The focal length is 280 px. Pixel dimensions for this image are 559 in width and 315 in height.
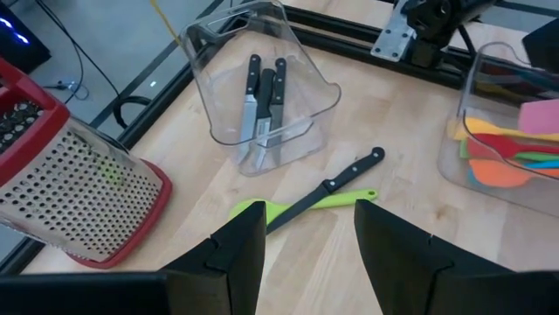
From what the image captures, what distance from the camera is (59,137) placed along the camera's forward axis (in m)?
0.255

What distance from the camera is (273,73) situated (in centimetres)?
49.6

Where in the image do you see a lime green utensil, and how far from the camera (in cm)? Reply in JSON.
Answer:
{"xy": [274, 211], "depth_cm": 37.8}

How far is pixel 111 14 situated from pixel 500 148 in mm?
2783

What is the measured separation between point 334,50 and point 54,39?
2582 millimetres

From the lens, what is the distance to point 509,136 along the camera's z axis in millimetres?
391

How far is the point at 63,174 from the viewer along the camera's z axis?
267 mm

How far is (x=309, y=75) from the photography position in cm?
50.9

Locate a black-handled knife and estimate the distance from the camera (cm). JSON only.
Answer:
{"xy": [336, 185], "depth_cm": 38.4}

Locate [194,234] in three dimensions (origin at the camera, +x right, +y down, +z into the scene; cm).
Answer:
(-12.0, 10.2, 38.7)

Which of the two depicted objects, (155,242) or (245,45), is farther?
(245,45)

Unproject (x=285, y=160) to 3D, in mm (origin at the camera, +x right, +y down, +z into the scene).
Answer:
(5, 1, 428)

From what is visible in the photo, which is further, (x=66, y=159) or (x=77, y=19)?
(x=77, y=19)

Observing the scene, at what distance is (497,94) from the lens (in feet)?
1.436

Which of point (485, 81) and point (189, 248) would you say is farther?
point (485, 81)

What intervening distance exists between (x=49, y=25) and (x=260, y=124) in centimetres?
278.4

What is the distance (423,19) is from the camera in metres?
0.410

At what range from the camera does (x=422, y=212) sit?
36.9 cm

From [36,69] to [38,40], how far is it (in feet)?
0.693
